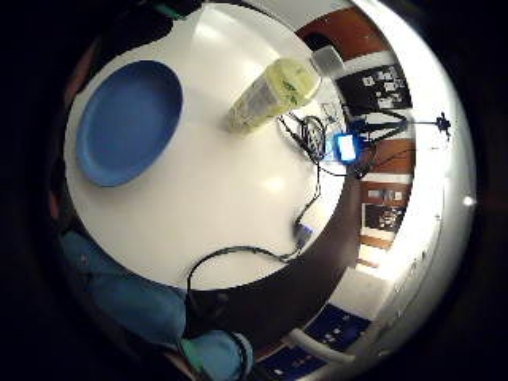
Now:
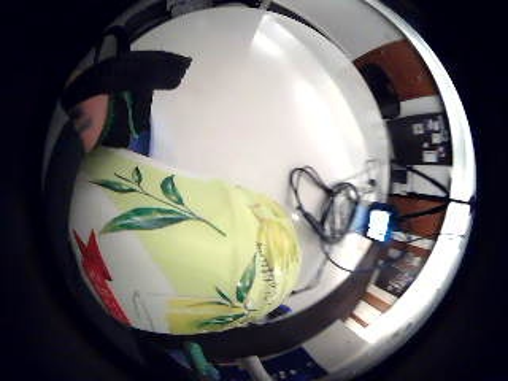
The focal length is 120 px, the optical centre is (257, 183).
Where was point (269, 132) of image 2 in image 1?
hidden
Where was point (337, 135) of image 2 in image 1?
hidden
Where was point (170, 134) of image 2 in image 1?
[194, 87]
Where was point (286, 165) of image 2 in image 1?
hidden
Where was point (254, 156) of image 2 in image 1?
hidden
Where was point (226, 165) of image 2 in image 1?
hidden
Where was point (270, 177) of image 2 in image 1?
hidden
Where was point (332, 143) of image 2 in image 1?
hidden
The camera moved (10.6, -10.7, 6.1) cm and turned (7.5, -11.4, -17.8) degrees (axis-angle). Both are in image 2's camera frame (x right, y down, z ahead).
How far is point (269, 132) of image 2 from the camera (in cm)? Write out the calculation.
Same point in image 1: hidden, so can't triangulate
Depth ≈ 19.8 cm
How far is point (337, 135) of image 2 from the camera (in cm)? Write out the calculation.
Same point in image 1: hidden, so can't triangulate
Depth ≈ 25.9 cm
